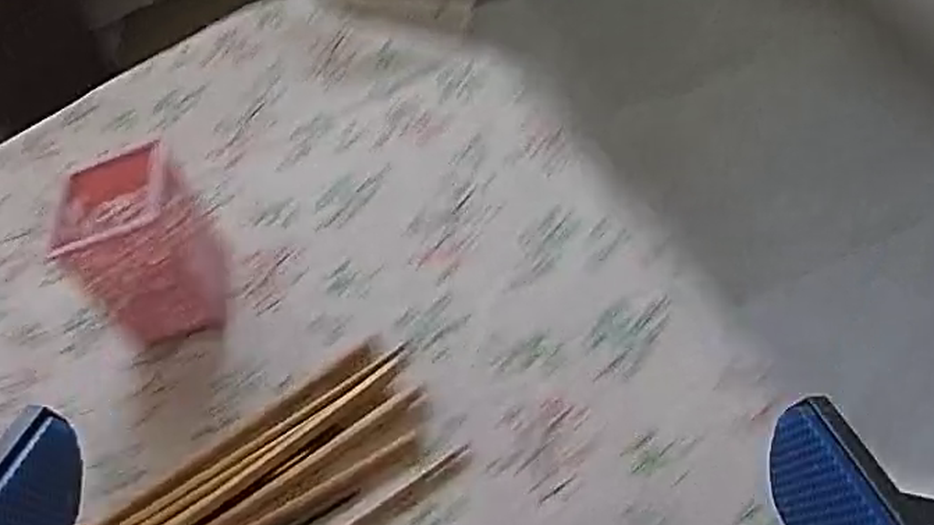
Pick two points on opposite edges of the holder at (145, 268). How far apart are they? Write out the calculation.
Actual span ≈ 12.5 cm
Opposite edges: (89, 164), (187, 337)
Apparent span = sqrt((187 - 89)^2 + (337 - 164)^2) = 199 px
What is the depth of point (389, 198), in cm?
55.8
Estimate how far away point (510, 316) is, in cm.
46.3
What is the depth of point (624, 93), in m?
0.96
